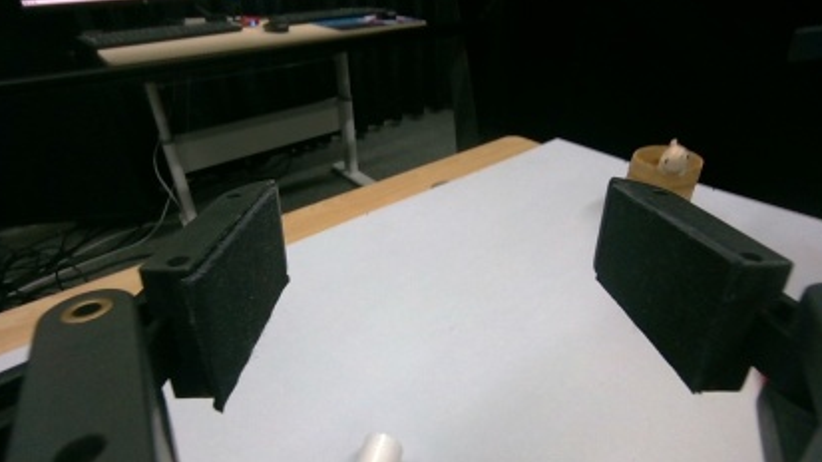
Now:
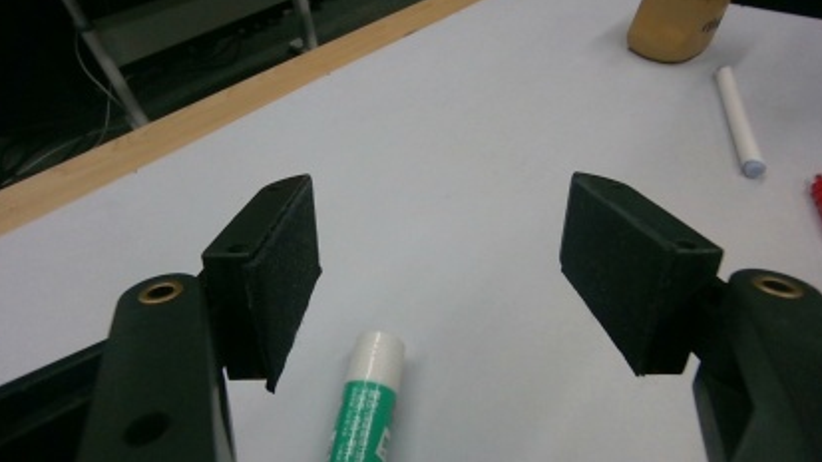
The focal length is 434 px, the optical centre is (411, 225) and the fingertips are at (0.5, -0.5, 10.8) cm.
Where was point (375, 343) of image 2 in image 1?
[379, 445]
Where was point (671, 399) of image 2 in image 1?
out of view
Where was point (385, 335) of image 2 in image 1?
[388, 438]
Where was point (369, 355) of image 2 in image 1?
[373, 455]
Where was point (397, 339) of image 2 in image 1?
[398, 443]
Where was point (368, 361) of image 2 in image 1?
[372, 459]
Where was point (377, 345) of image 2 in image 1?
[380, 447]
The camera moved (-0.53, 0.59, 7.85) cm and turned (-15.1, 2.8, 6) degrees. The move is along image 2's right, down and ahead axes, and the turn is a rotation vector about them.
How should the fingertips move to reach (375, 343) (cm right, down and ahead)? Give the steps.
Same point in image 1: (379, 445)
Lens distortion: small, but the parallax is too slight for a reliable depth
Estimated depth ≈ 20.8 cm
Right of the camera = (x - centre x) · depth / focal length = (375 - 411) · 20.8 / 434 = -1.7 cm
Down from the camera = (y - centre y) · depth / focal length = (343 - 225) · 20.8 / 434 = 5.7 cm
From the fingertips = (right, down, depth) - fingertips = (-1.7, 5.7, 20.8) - (0.5, -0.5, 10.8) = (-2.2, 6.2, 10.0) cm
Would the fingertips close on that exact spot? no
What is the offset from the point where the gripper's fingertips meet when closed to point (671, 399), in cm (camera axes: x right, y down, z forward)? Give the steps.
Same point in image 1: out of view, so can't triangulate
Estimated depth ≈ 20.4 cm
Right of the camera ≈ 12.4 cm
Down from the camera ≈ 8.3 cm
From the fingertips = (right, down, depth) - fingertips = (12.4, 8.3, 20.4) - (0.5, -0.5, 10.8) = (11.9, 8.8, 9.6) cm
Would the fingertips close on that exact spot? no
